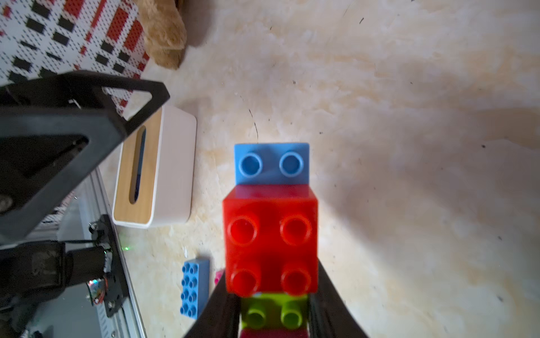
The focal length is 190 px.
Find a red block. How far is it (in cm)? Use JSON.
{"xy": [269, 214], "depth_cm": 6.3}
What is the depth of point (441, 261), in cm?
15.4
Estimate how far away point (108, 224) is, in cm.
42.8
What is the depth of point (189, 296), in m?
0.252
